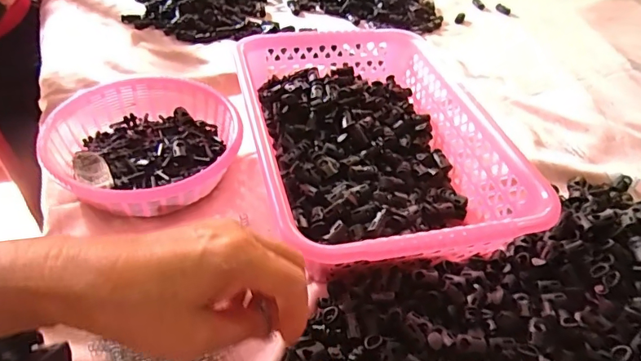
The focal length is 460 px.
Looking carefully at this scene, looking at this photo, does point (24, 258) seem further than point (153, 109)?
No

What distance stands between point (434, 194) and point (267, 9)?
1.457 ft

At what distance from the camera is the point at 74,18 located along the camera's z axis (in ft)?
2.17

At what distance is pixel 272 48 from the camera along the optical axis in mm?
508

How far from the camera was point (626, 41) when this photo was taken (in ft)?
2.44

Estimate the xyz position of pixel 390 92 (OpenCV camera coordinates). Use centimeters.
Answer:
(7.9, -9.9, 52.4)

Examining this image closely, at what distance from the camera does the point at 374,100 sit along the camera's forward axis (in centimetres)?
49.9

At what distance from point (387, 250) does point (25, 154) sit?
0.64 metres

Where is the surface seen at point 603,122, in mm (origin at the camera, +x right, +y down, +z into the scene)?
(340, -70, 562)

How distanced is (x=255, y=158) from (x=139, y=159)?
0.359ft

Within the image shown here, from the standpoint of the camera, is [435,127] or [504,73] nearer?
[435,127]

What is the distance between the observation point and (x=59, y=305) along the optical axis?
216mm

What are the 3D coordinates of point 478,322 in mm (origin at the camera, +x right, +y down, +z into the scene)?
(113, 101, 335)

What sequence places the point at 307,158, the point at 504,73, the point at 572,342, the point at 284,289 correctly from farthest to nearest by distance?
the point at 504,73 → the point at 307,158 → the point at 572,342 → the point at 284,289

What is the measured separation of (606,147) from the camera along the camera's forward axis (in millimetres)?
532

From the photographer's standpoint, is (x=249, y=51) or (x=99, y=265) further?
(x=249, y=51)

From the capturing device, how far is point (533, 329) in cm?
32.9

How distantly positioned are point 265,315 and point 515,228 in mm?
185

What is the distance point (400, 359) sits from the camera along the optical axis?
0.31 metres

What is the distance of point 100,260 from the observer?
224 mm

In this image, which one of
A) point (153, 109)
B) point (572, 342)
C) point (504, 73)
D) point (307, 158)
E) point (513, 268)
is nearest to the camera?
point (572, 342)

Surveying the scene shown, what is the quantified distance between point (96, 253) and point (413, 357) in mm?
209

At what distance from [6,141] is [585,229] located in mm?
745
